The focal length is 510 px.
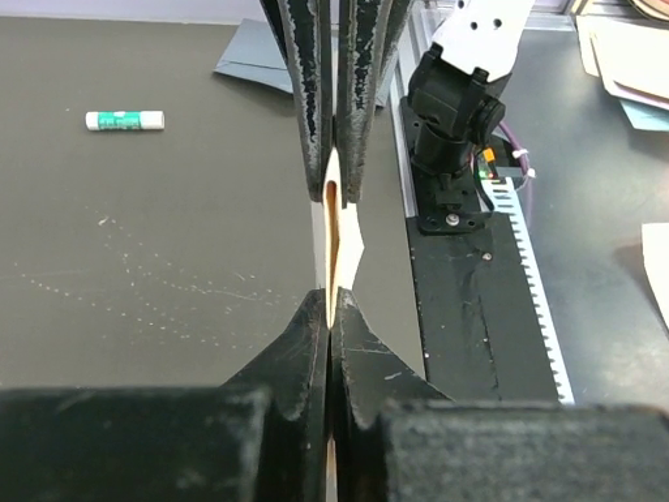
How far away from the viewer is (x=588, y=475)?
0.031m

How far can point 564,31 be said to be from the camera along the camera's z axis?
73.3cm

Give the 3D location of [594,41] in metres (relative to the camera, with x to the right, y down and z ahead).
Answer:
(0.370, -0.299, 0.716)

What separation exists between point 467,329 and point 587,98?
0.388m

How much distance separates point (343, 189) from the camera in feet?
0.368

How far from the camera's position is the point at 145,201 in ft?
1.725

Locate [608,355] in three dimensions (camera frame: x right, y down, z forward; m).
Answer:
(0.255, 0.097, 0.477)

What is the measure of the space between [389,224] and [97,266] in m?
0.293

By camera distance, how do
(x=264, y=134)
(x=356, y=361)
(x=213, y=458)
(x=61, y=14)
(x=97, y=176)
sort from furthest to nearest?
(x=61, y=14) → (x=264, y=134) → (x=97, y=176) → (x=356, y=361) → (x=213, y=458)

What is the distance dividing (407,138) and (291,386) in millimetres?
541

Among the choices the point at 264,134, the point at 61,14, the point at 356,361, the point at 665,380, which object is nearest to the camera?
the point at 356,361

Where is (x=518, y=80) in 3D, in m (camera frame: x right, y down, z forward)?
(0.243, -0.226, 0.668)

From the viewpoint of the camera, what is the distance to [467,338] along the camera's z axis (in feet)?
1.557

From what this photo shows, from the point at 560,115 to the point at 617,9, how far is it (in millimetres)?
279

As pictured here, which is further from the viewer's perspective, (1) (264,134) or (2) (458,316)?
(1) (264,134)

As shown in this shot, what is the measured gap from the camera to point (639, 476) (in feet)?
0.102

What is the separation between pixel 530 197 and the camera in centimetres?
56.8

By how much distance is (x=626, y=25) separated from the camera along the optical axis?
740 mm

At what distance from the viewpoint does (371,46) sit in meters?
0.097

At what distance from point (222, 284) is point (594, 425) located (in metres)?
0.469

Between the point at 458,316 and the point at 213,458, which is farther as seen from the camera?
the point at 458,316

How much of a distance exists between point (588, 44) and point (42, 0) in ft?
2.564

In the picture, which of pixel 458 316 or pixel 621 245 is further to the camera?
pixel 621 245
